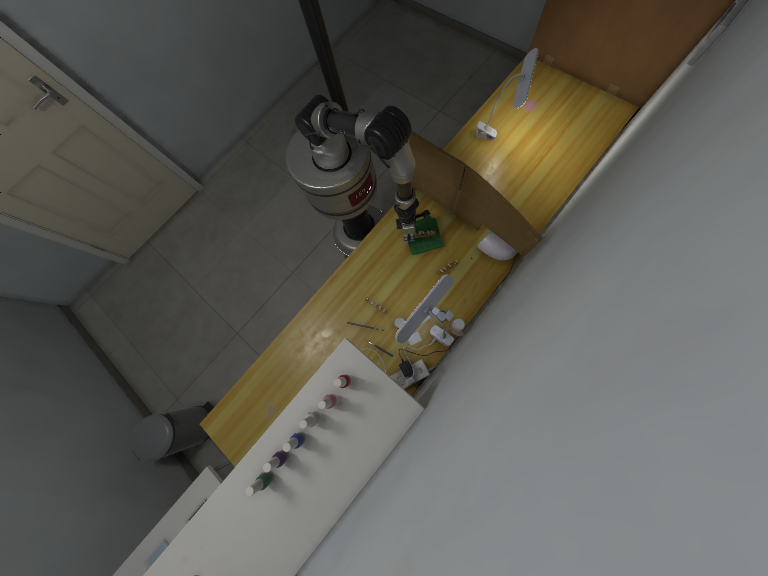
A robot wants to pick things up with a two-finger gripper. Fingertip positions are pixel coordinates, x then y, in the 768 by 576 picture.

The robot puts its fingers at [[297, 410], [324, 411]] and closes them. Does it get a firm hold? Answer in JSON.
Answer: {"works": false, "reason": "slips"}

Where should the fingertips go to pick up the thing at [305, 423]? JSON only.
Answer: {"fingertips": [[305, 408], [316, 432]]}

